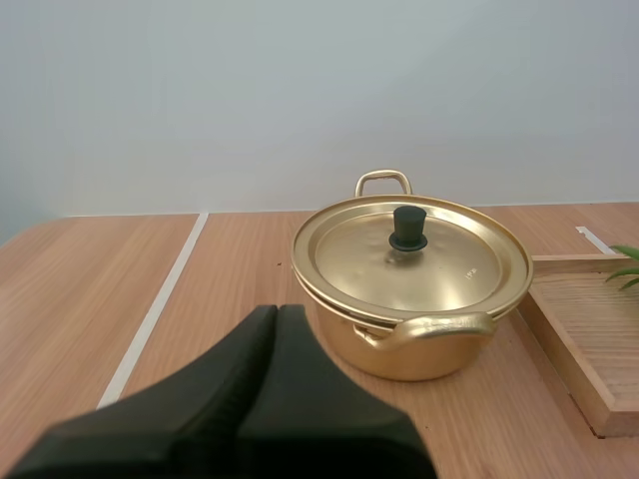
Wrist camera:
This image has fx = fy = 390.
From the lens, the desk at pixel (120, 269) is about 39.6 centimeters away.
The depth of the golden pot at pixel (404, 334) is 20.8 centimeters.
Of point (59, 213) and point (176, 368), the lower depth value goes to point (176, 368).
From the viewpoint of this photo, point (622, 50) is 40.2 centimeters away.
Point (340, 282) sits 25.9 centimeters from the camera.
